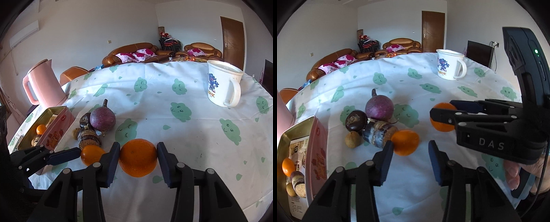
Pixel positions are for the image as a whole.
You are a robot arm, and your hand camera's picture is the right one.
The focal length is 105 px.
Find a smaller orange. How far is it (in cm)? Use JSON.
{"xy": [405, 142], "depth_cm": 12.4}
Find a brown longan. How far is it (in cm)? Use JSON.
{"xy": [353, 139], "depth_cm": 13.7}
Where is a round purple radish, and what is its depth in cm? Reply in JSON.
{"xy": [379, 108], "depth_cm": 15.6}
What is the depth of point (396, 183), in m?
0.111
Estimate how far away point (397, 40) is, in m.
2.948
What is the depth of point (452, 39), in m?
2.621
